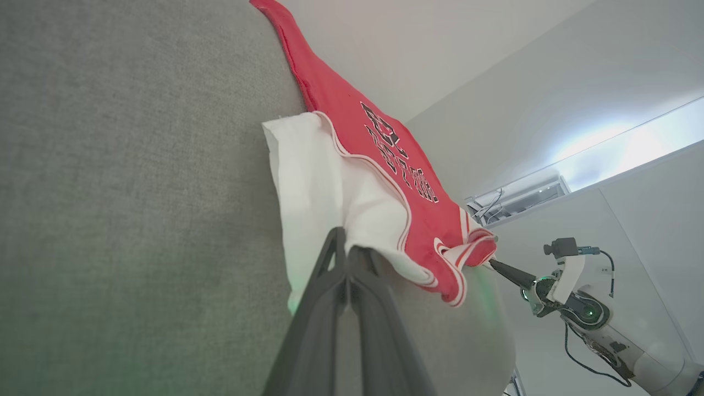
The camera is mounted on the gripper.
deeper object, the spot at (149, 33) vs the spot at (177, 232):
The spot at (149, 33).
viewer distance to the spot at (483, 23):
55.9 cm.
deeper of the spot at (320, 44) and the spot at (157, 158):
The spot at (320, 44).
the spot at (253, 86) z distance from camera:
22.9 cm.
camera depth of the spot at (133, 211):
12.3 cm.
